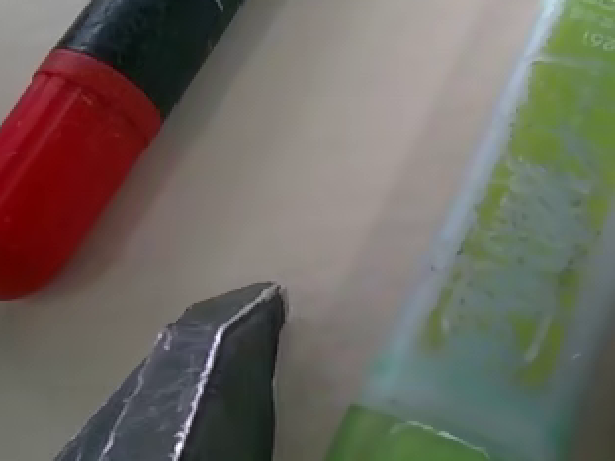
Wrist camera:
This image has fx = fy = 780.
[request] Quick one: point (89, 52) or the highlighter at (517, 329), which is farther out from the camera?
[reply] Point (89, 52) is the farther one.
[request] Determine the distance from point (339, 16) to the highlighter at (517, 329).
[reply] Somewhere around 0.063 metres.
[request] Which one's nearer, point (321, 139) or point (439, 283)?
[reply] Point (439, 283), by the look of it.
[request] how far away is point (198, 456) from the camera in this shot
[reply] The camera is 0.067 metres from point (198, 456).
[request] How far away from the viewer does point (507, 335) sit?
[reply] Its depth is about 0.089 metres.
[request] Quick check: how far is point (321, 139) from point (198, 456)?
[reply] I'd say 0.063 metres.
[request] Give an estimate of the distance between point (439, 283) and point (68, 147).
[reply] ~0.053 metres
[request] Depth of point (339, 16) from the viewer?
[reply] Around 0.128 metres.
